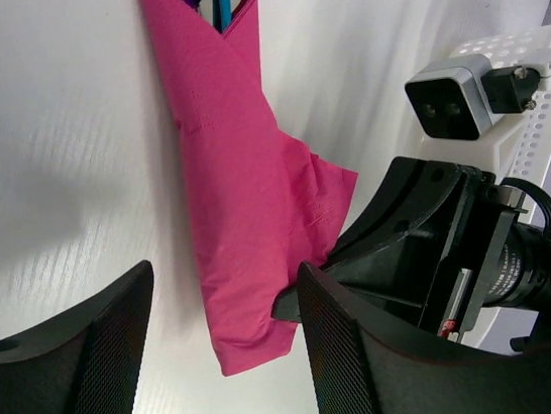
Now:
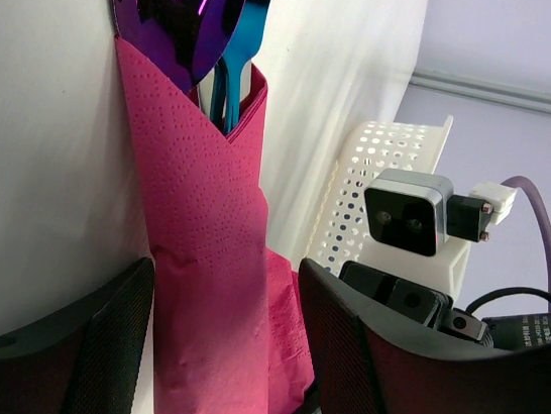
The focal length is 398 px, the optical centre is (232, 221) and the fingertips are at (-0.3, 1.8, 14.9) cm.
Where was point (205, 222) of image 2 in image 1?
[205, 98]
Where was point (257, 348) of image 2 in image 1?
[266, 203]
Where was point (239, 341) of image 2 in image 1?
[246, 194]
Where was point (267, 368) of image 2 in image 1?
[289, 230]
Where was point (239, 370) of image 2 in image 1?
[250, 217]
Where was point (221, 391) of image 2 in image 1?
[235, 229]
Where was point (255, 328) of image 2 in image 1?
[261, 187]
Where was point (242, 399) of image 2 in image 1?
[256, 240]
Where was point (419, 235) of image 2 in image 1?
[463, 121]
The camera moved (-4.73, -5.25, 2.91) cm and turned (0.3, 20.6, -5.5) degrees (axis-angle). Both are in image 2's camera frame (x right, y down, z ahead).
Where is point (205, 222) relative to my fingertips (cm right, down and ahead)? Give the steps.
Match in image 1: (205, 98)
Lens distortion: small
Without the rotation = (205, 98) rotated by (-0.3, -20.6, 5.5) degrees = (65, 80)
Parallax in y = 80 - 222 = -142 px
Pixels from centre = 80 - 221 = -141 px
Depth = (focal length * move down - pixels from centre * move ahead) / parallax = (398 * (-5.25) - (-141) * 2.91) / (-142) = (-2089.5 - (-410.31)) / (-142) = -1679.19 / (-142) = 11.8 cm
Right of the camera = (x - centre x) * depth / focal length = (205 - 232) * 11.8 / 398 = -0.8 cm
Down from the camera = (y - centre y) * depth / focal length = (222 - 221) * 11.8 / 398 = 0.0 cm
From the fingertips = (right, down, depth) - fingertips = (-0.8, 0.0, 11.8) - (-0.3, 1.8, 14.9) = (-0.5, -1.8, -3.1) cm
Is that point where the fingertips would close? no
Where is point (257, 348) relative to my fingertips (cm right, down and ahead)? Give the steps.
Match in image 1: (266, 203)
Lens distortion: small
Without the rotation = (266, 203) rotated by (-0.3, -20.6, 5.5) degrees = (122, 201)
Parallax in y = 201 - 348 = -147 px
Pixels from centre = 201 - 221 = -20 px
Depth = (focal length * move down - pixels from centre * move ahead) / parallax = (398 * (-5.25) - (-20) * 2.91) / (-147) = (-2089.5 - (-58.2)) / (-147) = -2031.3 / (-147) = 13.8 cm
Right of the camera = (x - centre x) * depth / focal length = (257 - 232) * 13.8 / 398 = 0.9 cm
Down from the camera = (y - centre y) * depth / focal length = (348 - 221) * 13.8 / 398 = 4.4 cm
From the fingertips = (right, down, depth) - fingertips = (0.9, 4.4, 13.8) - (-0.3, 1.8, 14.9) = (1.2, 2.6, -1.1) cm
Is that point where the fingertips would close? maybe
